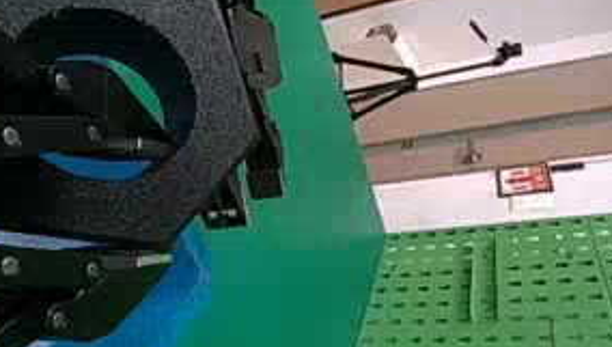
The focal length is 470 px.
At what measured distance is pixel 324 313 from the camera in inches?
32.97

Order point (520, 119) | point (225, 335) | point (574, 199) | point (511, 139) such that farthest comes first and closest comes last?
1. point (520, 119)
2. point (511, 139)
3. point (574, 199)
4. point (225, 335)

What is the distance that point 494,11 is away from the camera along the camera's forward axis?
2.391 meters

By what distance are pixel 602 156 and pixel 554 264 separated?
655mm

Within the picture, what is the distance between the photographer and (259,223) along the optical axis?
70.9 cm

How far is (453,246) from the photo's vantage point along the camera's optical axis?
1104 mm

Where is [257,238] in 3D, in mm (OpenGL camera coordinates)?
(-70, -96, -698)

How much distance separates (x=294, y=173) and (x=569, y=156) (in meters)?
1.070

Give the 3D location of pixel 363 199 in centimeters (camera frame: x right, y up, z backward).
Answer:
(14.2, -6.4, -112.9)

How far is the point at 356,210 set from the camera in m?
1.077

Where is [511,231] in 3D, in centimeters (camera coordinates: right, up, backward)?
(50.1, -14.1, -107.7)

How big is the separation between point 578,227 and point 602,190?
13.58 inches

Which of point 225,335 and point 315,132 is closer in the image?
point 225,335

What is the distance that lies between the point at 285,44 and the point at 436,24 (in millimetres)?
1860

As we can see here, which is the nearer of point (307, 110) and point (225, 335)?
point (225, 335)

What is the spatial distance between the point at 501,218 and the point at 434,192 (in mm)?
281

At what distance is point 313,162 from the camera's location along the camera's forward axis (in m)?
0.925

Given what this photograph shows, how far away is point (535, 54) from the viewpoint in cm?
229.9

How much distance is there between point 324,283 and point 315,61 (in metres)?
0.487

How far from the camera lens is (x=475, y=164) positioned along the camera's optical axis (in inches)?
63.20

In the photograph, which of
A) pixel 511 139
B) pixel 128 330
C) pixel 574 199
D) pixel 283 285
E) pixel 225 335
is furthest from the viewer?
pixel 511 139

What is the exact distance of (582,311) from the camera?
807 mm

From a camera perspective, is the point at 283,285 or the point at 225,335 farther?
the point at 283,285
